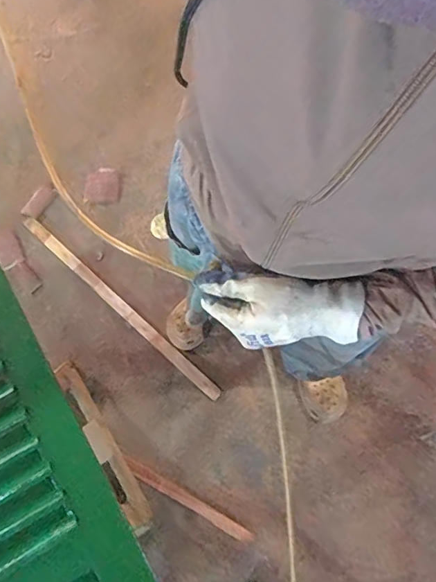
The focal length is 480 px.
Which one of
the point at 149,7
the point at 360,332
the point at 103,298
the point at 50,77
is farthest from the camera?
the point at 149,7

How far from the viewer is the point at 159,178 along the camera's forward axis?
1.517 metres

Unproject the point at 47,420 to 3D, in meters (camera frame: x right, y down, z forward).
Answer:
(-0.237, 0.180, 0.649)

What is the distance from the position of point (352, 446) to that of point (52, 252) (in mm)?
1016

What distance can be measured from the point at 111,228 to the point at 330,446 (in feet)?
2.890

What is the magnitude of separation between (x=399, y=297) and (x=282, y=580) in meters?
1.077

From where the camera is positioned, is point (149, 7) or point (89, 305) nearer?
point (89, 305)

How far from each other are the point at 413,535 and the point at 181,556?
0.594 meters

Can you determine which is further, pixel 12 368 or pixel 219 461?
pixel 219 461

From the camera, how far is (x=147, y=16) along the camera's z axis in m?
1.705

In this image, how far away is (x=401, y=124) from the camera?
0.740 ft

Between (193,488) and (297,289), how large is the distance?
0.948m

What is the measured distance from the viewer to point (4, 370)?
663 millimetres

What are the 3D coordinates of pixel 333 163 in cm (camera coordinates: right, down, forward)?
(5.9, -6.6, 25.4)

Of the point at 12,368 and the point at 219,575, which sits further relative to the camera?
the point at 219,575

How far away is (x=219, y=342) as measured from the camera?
1.359 meters

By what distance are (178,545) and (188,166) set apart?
1.011 m

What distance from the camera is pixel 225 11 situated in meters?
0.254

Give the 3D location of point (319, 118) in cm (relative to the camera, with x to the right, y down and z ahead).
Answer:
(5.0, -8.6, 24.2)

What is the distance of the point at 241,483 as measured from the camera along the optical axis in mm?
1276

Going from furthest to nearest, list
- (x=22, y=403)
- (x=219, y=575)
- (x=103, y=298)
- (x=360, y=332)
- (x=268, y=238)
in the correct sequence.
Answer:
(x=103, y=298), (x=219, y=575), (x=22, y=403), (x=360, y=332), (x=268, y=238)

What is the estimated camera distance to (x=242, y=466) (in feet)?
4.232

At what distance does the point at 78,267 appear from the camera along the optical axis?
1418mm
